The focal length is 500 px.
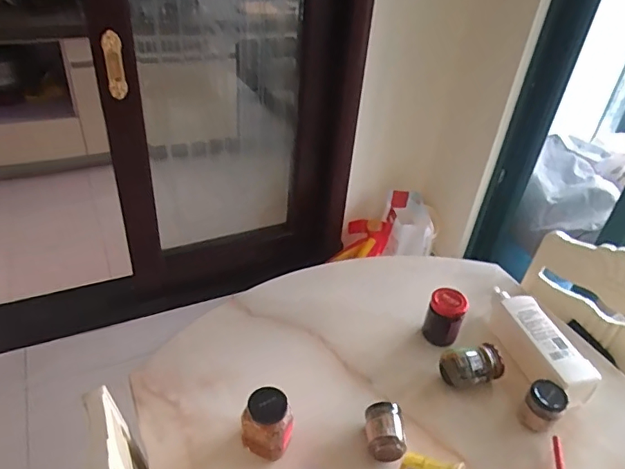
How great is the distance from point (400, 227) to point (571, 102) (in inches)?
47.72

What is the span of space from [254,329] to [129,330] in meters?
1.068

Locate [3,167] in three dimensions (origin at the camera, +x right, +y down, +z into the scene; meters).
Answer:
(-1.304, -0.284, 2.091)

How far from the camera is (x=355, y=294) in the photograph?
104.4 centimetres

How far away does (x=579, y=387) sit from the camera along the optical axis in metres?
0.841

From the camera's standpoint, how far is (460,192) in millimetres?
2088

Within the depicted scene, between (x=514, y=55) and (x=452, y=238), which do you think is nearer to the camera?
(x=514, y=55)

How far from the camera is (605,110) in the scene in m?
2.507

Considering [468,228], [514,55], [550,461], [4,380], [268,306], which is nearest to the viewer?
[550,461]

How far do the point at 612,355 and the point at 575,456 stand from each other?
0.357m

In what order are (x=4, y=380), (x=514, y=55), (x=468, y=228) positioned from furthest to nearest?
(x=468, y=228), (x=514, y=55), (x=4, y=380)

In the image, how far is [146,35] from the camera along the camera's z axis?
1.953m

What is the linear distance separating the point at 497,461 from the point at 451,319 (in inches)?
9.39

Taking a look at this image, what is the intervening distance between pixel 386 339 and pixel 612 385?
409 millimetres

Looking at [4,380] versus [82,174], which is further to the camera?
[82,174]

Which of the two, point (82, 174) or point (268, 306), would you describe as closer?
point (268, 306)

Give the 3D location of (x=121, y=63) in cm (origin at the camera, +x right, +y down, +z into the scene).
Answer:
(-47.8, -42.6, 124.1)

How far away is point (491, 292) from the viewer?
3.283 feet

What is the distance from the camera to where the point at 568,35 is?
166.1cm

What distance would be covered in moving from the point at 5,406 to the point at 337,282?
1.196 meters

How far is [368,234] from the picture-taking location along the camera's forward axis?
2048 mm

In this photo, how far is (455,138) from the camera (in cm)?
206.5

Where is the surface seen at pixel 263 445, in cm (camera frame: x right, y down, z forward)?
(-7.1, 30.3, 71.1)
